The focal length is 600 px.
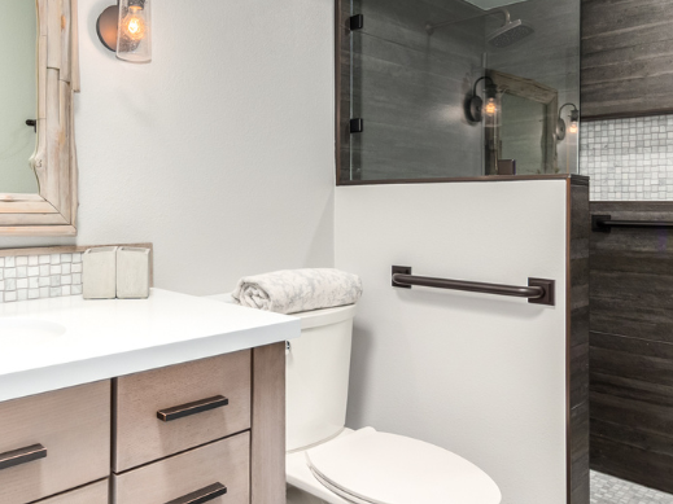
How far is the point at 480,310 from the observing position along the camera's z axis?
1.86 metres

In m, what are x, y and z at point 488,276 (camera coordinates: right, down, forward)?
(0.44, 0.07, 1.83)

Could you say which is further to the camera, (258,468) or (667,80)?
(667,80)

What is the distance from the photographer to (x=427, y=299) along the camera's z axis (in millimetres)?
1978

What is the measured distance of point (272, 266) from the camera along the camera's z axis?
2.02 meters

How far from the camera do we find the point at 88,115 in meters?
1.48

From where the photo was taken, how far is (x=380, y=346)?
209cm

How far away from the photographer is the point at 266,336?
115cm

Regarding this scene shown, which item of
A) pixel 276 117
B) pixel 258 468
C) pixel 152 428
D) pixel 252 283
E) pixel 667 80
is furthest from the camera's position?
pixel 667 80

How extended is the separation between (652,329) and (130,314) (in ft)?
6.94

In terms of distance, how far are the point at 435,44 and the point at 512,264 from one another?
0.79m

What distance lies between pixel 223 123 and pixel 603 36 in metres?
1.70

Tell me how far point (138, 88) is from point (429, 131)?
95 cm

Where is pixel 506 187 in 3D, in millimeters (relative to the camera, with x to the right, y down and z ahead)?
(475, -185, 1785)

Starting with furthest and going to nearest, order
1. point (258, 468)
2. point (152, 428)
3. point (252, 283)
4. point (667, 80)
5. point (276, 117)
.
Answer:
point (667, 80), point (276, 117), point (252, 283), point (258, 468), point (152, 428)

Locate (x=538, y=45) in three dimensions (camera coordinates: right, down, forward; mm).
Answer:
(587, -609, 1858)

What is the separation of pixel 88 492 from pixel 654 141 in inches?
94.9

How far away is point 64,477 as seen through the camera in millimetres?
880

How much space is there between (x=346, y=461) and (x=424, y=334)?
55cm

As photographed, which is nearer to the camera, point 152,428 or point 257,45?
point 152,428

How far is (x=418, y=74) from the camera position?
6.83ft

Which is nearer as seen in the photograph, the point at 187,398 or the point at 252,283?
the point at 187,398

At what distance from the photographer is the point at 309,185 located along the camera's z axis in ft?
7.01
